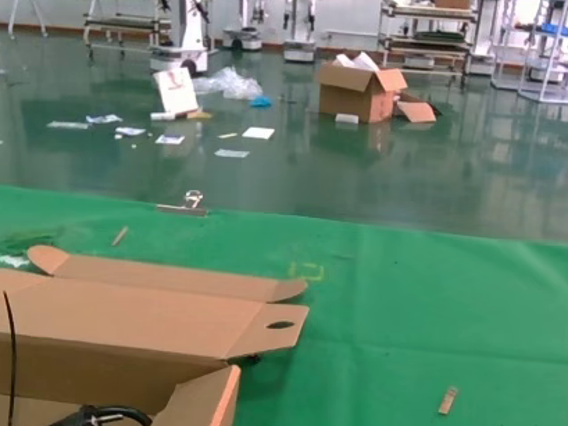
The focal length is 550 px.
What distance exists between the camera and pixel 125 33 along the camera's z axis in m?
5.742

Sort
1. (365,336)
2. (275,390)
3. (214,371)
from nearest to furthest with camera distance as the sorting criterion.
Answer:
1. (214,371)
2. (275,390)
3. (365,336)

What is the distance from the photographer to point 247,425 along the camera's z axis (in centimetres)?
40.6

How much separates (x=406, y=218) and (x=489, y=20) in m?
3.408

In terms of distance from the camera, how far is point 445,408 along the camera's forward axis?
429mm

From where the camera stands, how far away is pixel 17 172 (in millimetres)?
2899

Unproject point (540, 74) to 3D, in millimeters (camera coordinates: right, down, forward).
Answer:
(2451, -1327, 5046)

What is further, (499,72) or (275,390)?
(499,72)

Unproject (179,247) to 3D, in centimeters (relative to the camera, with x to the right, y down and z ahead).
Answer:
(-12.6, 4.3, 67.2)

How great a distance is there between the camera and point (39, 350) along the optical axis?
0.410 m

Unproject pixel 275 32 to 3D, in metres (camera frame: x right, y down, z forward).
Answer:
(-0.082, -1.923, 5.868)

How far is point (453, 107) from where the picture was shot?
456.2cm

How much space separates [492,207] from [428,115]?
1.546 m

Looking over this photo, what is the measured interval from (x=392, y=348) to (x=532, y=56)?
540.1 cm

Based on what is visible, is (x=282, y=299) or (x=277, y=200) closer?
(x=282, y=299)

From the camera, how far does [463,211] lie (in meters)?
2.727

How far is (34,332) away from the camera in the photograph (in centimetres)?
41.7

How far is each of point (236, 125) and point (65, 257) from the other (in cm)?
330.0

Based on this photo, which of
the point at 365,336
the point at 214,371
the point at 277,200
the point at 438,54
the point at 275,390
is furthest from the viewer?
the point at 438,54

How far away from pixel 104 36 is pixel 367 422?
19.989 ft

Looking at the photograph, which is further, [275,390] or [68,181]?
[68,181]

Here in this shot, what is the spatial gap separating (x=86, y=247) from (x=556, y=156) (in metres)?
3.583

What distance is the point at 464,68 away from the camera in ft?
17.273
